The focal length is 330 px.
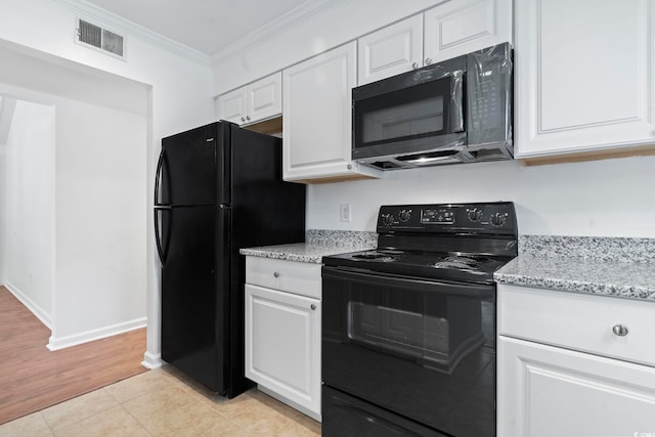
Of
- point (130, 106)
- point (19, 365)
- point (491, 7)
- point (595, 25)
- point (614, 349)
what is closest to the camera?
point (614, 349)

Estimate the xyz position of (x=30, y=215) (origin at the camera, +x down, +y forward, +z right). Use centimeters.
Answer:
(-4, 396, -356)

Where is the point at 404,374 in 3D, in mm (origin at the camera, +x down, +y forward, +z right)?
(623, 1325, 310)

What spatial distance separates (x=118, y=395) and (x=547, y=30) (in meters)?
2.92

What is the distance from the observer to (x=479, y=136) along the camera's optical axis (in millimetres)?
1388

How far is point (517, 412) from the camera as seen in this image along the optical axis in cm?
111

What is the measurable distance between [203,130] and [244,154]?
286 mm

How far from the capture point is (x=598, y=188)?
143cm

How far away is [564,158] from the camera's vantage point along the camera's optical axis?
1402 millimetres

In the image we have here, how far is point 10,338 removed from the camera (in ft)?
9.96

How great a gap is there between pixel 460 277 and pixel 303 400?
1078 mm

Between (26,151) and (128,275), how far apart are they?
89.5 inches

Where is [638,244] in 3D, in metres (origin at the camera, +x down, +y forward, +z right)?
(0.10, 1.35, 1.26)

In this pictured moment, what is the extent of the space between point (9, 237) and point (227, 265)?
5.29 m

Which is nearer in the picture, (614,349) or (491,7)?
(614,349)

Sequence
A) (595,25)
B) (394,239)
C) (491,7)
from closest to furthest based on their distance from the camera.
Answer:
1. (595,25)
2. (491,7)
3. (394,239)

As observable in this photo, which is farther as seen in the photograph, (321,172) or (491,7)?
(321,172)

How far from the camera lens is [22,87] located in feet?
8.88

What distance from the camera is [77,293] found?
2982 millimetres

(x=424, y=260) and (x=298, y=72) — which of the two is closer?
(x=424, y=260)

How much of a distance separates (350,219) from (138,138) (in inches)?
101

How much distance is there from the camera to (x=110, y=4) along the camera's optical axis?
6.73 ft

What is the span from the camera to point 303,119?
2.07m
